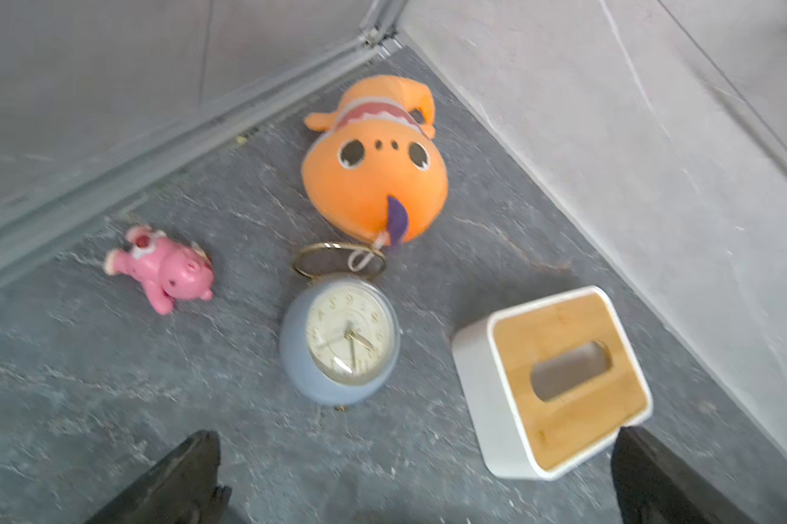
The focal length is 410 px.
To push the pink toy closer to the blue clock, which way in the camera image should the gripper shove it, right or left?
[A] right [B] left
[A] right
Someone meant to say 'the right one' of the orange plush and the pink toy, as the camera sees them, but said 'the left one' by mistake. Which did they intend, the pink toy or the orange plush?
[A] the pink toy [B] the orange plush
[B] the orange plush
